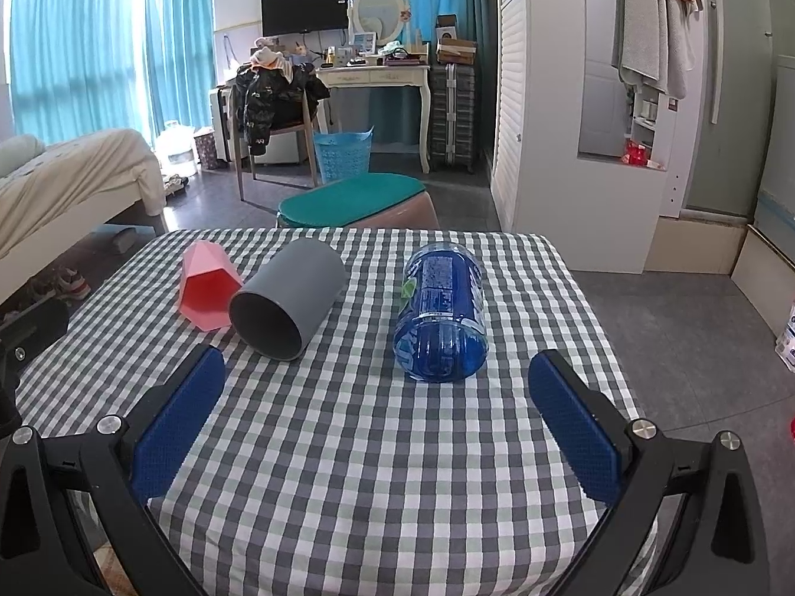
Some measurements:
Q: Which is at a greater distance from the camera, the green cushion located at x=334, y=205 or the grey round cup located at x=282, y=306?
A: From the camera's viewpoint, the farther of the green cushion located at x=334, y=205 and the grey round cup located at x=282, y=306 is the green cushion.
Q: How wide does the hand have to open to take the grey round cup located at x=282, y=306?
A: The real-world width of the grey round cup located at x=282, y=306 is close to 7cm.
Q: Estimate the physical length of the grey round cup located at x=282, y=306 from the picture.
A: The length of the grey round cup located at x=282, y=306 is about 11cm.
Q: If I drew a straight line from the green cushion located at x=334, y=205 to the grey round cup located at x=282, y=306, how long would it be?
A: Going straight from the green cushion located at x=334, y=205 to the grey round cup located at x=282, y=306 covers 46cm.
